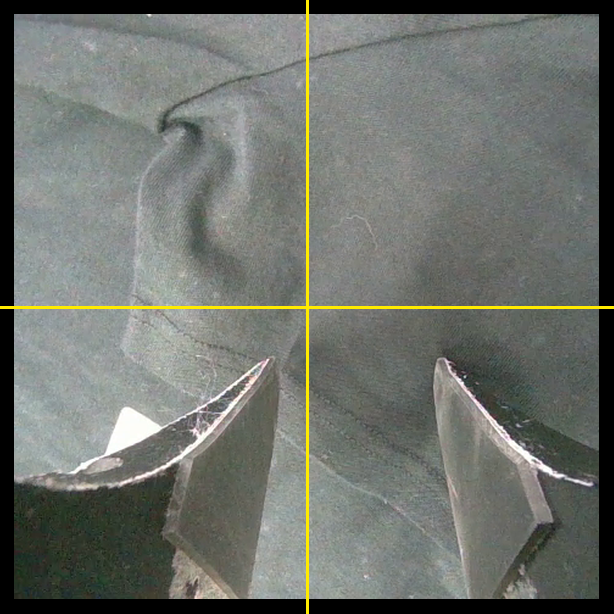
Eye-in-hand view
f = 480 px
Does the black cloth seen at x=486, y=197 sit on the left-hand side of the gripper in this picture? no
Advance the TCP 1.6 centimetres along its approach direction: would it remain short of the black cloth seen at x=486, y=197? yes
